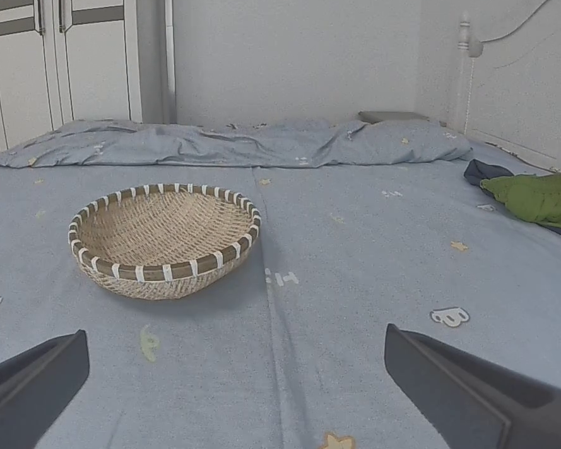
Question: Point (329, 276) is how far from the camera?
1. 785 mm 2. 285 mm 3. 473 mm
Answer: 3.

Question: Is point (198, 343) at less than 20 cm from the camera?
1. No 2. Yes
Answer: 1.

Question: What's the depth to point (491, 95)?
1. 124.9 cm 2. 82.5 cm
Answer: 1.

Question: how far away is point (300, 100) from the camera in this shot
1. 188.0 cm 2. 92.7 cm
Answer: 1.

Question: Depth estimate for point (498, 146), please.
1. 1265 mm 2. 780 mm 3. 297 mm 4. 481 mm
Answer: 1.

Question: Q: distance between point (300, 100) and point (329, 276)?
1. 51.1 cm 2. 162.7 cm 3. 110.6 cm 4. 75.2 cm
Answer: 2.

